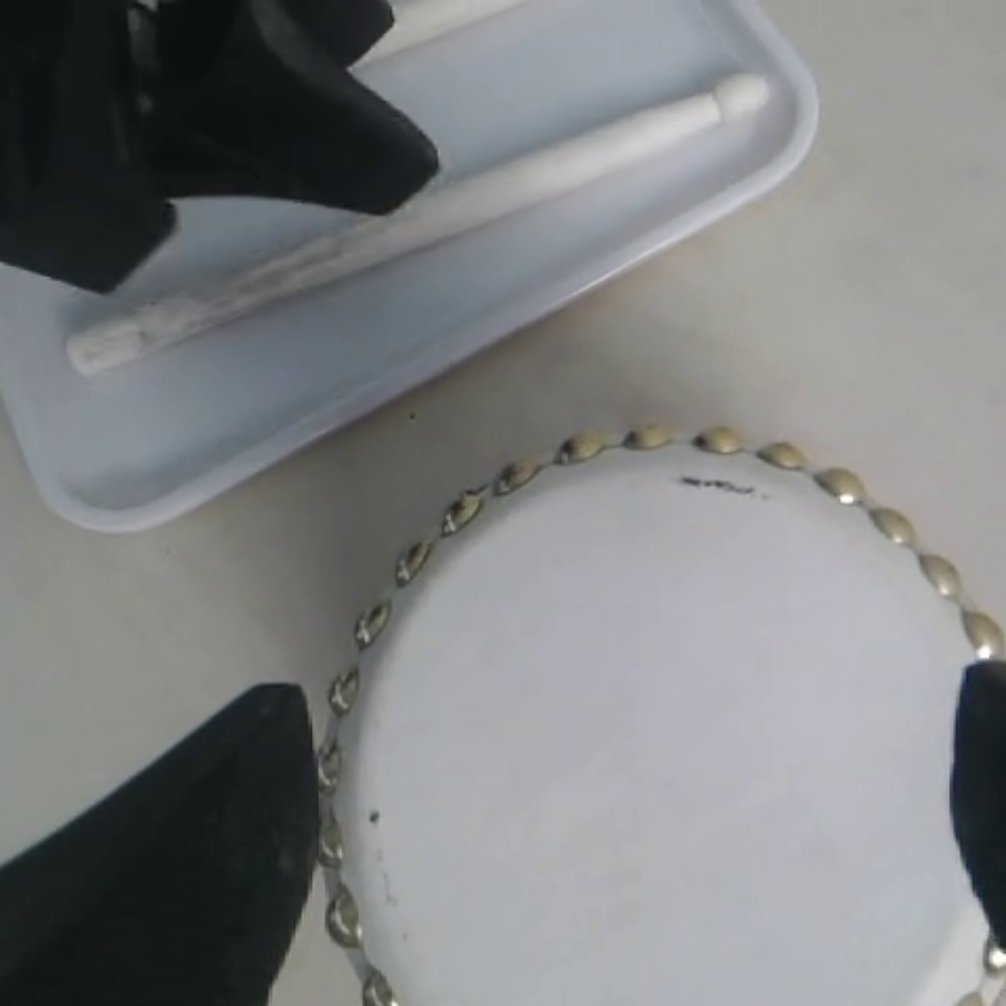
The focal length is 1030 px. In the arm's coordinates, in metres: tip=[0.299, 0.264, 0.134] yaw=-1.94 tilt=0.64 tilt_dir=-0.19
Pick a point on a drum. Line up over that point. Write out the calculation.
Drum: at (636, 753)
Where the gripper would land: (659, 751)
Error right in the image: about -0.003 m
Error up in the image: about 0.000 m
Image right, in the arm's axes = (cos(yaw), sin(yaw)) = (cos(-1.94), sin(-1.94)) = (-0.361, -0.933)
Image up, in the arm's axes = (-sin(yaw), cos(yaw)) = (0.933, -0.361)
Move = error right * image right + error up * image up = -0.003 * (-0.361, -0.933) + 0.000 * (0.933, -0.361) = (0.001, 0.003) m
New position = tip + move = (0.299, 0.264) + (0.001, 0.003) = (0.300, 0.267) m
Distance to move = sqrt(0.001^2 + 0.003^2) = 0.003 m
Lined up before moving (within 0.02 m)? 0.003 < 0.02, so yes
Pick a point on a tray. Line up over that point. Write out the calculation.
Tray: at (133, 445)
Where the gripper would land: (659, 751)
Error right in the image: about -0.167 m
Error up in the image: about 0.087 m
Image right, in the arm's axes = (cos(yaw), sin(yaw)) = (cos(-1.94), sin(-1.94)) = (-0.361, -0.933)
Image up, in the arm's axes = (-sin(yaw), cos(yaw)) = (0.933, -0.361)
Move = error right * image right + error up * image up = -0.167 * (-0.361, -0.933) + 0.087 * (0.933, -0.361) = (0.141, 0.124) m
New position = tip + move = (0.299, 0.264) + (0.141, 0.124) = (0.440, 0.388) m
Distance to move = sqrt(0.141^2 + 0.124^2) = 0.188 m
Lined up before moving (within 0.02 m)? 0.188 >= 0.02, so no
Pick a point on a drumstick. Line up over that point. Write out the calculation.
Drumstick: at (543, 177)
Where the gripper would land: (659, 751)
Error right in the image: about -0.045 m
Error up in the image: about 0.175 m
Image right, in the arm's axes = (cos(yaw), sin(yaw)) = (cos(-1.94), sin(-1.94)) = (-0.361, -0.933)
Image up, in the arm's axes = (-sin(yaw), cos(yaw)) = (0.933, -0.361)
Move = error right * image right + error up * image up = -0.045 * (-0.361, -0.933) + 0.175 * (0.933, -0.361) = (0.180, -0.021) m
New position = tip + move = (0.299, 0.264) + (0.180, -0.021) = (0.479, 0.243) m
Distance to move = sqrt(0.180^2 + (-0.021)^2) = 0.181 m
Lined up before moving (within 0.02 m)? 0.181 >= 0.02, so no
